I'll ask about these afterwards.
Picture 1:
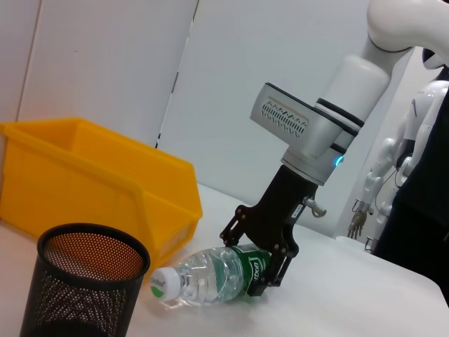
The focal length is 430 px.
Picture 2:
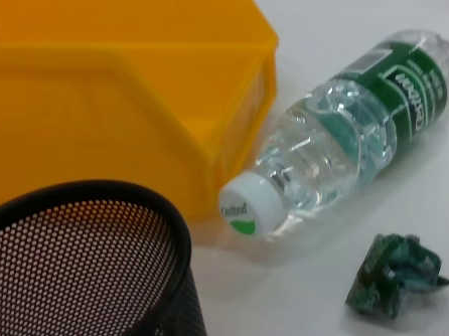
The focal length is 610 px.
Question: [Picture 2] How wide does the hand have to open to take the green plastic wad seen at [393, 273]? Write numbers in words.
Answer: three centimetres

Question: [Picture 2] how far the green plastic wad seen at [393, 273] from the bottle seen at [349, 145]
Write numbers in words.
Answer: eight centimetres

